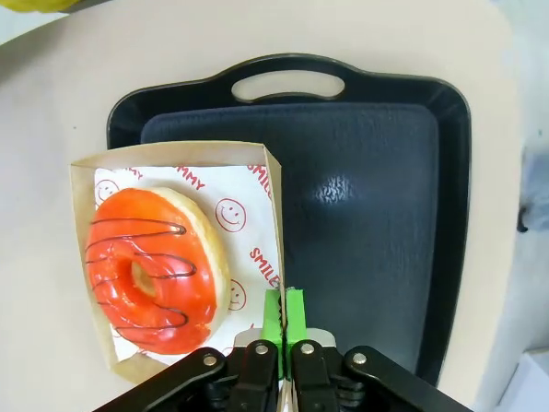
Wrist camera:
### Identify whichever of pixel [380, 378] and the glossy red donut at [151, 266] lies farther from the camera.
glossy red donut at [151, 266]

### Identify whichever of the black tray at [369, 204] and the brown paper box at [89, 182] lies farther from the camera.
black tray

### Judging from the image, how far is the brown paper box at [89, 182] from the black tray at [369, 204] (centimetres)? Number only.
20.7

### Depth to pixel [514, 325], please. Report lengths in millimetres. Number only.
1228

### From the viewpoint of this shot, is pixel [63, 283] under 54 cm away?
Yes

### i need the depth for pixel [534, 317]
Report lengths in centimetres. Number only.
121.6

